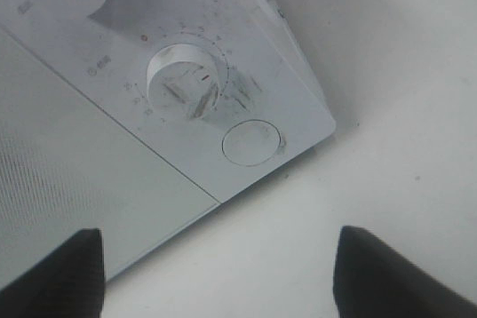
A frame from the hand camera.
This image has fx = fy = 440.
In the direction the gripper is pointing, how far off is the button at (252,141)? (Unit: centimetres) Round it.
15 centimetres
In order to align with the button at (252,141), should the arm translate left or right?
right
